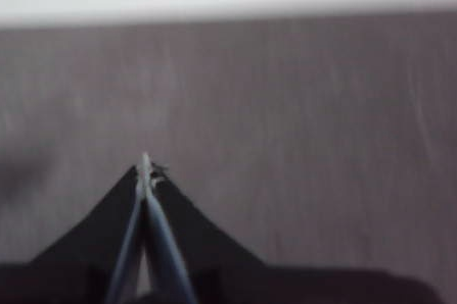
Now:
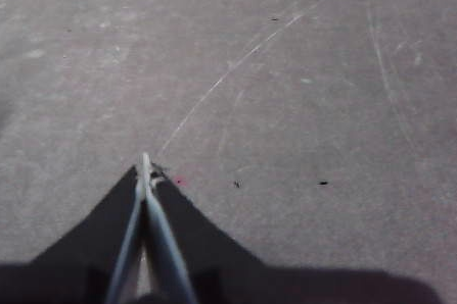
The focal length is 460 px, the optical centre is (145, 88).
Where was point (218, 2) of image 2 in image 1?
[256, 61]
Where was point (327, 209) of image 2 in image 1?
hidden
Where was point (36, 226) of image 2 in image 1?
hidden
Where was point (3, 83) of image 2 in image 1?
[49, 133]
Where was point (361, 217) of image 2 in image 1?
hidden
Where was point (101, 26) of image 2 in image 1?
[142, 81]
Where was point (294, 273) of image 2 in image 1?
on the gripper
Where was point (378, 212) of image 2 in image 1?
hidden
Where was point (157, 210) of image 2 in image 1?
on the gripper
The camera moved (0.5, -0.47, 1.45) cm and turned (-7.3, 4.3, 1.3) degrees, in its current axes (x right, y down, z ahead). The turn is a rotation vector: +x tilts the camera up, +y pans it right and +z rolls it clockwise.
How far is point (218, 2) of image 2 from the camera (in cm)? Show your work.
Match in image 1: (256, 61)
Lens distortion: small
Corrected for the turn = (256, 61) rotated by (7.3, -4.3, -1.3) degrees = (220, 0)
Shift in x = 220 - 218 = 2 px, too small to triangulate
Depth: about 53.8 cm
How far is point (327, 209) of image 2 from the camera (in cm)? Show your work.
Match in image 1: hidden, so can't triangulate
Depth: about 26.9 cm
